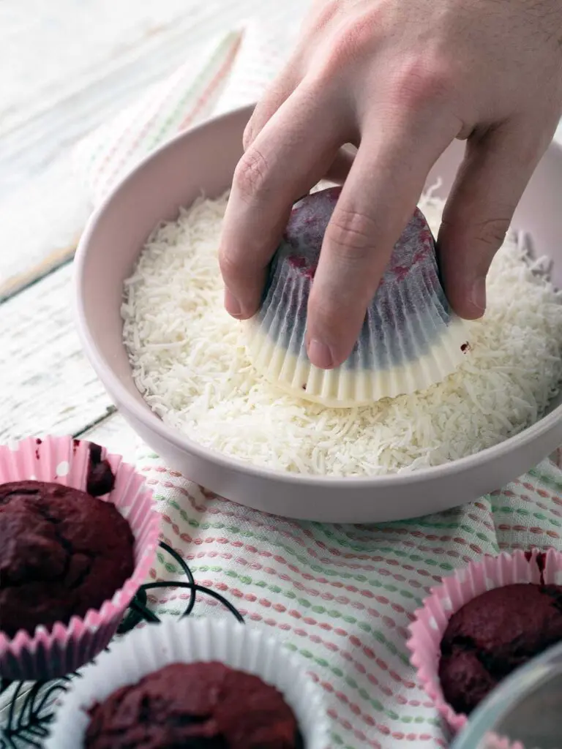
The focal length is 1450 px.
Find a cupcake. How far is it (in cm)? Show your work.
Pixel: (386, 333)
Opposite edges: (264, 295), (469, 344)
Size in the image = sqrt((469 - 264)^2 + (344 - 295)^2) = 211 px
True size ≈ 6.4 cm
Depth = focal length * true size / size in the image = 1450 * 6.4 / 211 = 44.0 cm
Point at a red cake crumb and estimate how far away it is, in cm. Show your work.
Pixel: (99, 473)
Opposite edges: (94, 442), (102, 496)
Size in the image = sqrt((102 - 94)^2 + (496 - 442)^2) = 55 px
True size ≈ 1.6 cm
Depth = focal length * true size / size in the image = 1450 * 1.6 / 55 = 42.2 cm
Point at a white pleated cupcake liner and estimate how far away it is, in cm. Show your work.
Pixel: (358, 379)
Opposite edges: (248, 352), (468, 350)
Size in the image = sqrt((468 - 248)^2 + (352 - 350)^2) = 220 px
True size ≈ 6.7 cm
Depth = focal length * true size / size in the image = 1450 * 6.7 / 220 = 44.2 cm
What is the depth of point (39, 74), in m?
0.643
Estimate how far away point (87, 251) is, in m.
0.471
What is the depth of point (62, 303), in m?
0.537
